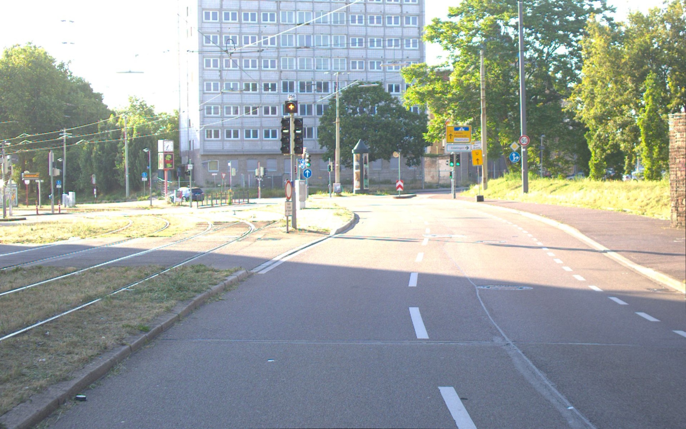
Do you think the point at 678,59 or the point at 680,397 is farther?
the point at 678,59

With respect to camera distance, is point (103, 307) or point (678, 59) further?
point (678, 59)

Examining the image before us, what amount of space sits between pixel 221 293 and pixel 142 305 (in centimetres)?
189

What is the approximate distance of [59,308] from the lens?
49.1 ft

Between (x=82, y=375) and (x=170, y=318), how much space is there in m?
4.24

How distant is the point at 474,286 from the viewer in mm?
19354

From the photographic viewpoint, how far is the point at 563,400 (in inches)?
371

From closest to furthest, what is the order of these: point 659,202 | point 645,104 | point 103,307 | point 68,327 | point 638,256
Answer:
point 68,327
point 103,307
point 638,256
point 659,202
point 645,104

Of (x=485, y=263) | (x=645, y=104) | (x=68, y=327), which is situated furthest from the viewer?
(x=645, y=104)

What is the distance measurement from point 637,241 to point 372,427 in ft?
81.9

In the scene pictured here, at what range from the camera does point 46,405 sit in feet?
27.5

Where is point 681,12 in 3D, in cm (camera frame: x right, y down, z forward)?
(2071, -1190, 7434)

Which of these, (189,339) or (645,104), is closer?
(189,339)

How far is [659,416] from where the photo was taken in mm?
8669

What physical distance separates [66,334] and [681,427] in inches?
246

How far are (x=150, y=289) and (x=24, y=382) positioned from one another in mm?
8720

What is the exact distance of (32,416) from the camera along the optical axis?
315 inches

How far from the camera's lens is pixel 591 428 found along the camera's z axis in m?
8.14

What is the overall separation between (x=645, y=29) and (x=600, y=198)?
2054 centimetres

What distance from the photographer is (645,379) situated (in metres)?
10.6

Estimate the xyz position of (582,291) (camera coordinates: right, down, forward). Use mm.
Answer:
(3778, 1266, 19140)

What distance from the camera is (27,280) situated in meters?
20.2

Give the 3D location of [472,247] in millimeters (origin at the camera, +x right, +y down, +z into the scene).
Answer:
(3303, 931, 30617)
